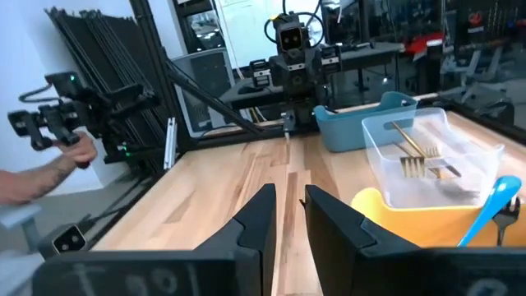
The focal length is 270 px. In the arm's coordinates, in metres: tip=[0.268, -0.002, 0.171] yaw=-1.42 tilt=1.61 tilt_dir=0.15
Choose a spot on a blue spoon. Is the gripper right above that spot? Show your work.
Blue spoon: pixel (506, 187)
Going straight down, the gripper lands: below the image
Gap right in the image ≈ 0.209 m
Gap up in the image ≈ 0.140 m
Image right, in the arm's axes = (cos(yaw), sin(yaw)) = (cos(-1.42), sin(-1.42)) = (0.150, -0.989)
Image up, in the arm's axes = (-sin(yaw), cos(yaw)) = (0.989, 0.150)
Move = gap right · image right + gap up · image up = 0.209 · (0.150, -0.989) + 0.140 · (0.989, 0.150) = (0.170, -0.186) m
Goal = tip + move = (0.268, -0.002) + (0.170, -0.186) = (0.438, -0.188) m
Length of the move = √(0.170² + (-0.186)²) = 0.252 m
Lined up (within 0.02 m)? 0.252 ≥ 0.02, so no
